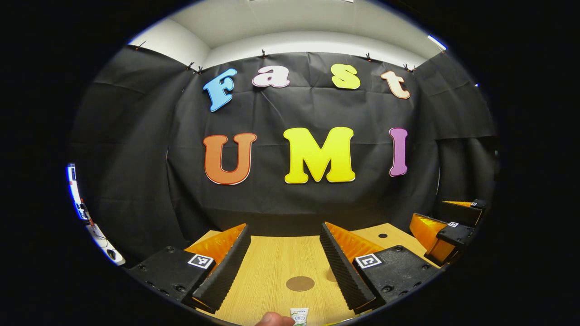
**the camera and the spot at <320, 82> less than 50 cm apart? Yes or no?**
no

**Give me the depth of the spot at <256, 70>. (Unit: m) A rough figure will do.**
Its depth is about 0.70 m.

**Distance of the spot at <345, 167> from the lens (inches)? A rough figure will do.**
Depth: 26 in.

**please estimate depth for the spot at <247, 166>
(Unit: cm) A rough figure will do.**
It's roughly 66 cm from the lens.

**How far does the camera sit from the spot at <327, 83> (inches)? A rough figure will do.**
The camera is 27 in from the spot at <327, 83>.

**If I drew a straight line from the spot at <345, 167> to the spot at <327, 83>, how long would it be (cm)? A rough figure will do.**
I'd say 56 cm.

